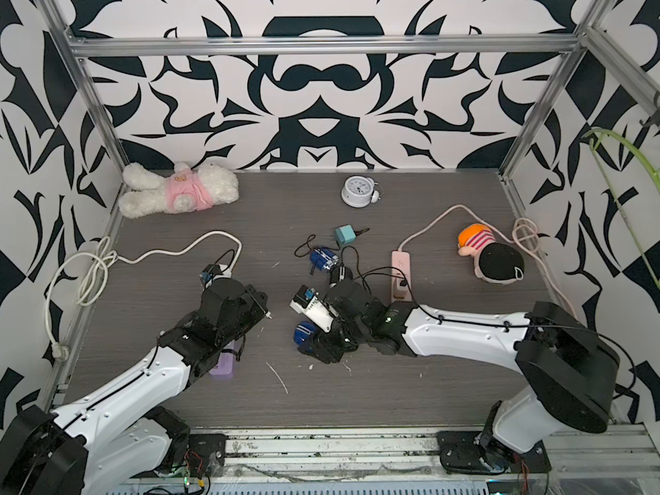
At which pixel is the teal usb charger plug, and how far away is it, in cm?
(346, 233), 104.3 cm
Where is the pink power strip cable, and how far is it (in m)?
(525, 232), 1.133 m
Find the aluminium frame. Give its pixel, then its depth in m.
(607, 464), 0.744 m
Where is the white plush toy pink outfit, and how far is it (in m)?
(146, 193), 1.033 m
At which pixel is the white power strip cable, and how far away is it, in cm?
(58, 351), 88.9 cm
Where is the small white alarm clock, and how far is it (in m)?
(357, 190), 1.126 m
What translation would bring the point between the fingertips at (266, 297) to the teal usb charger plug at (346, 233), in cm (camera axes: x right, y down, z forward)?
19.3, -12.6, 18.5
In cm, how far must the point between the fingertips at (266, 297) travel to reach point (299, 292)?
12.6
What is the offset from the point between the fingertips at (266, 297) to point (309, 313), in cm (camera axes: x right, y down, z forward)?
9.1, 1.1, -9.2
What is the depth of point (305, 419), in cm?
79.7
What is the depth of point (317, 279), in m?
0.996
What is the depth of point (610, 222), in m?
0.863
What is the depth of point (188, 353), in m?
0.601
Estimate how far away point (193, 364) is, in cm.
58.9
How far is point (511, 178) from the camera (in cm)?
126.0
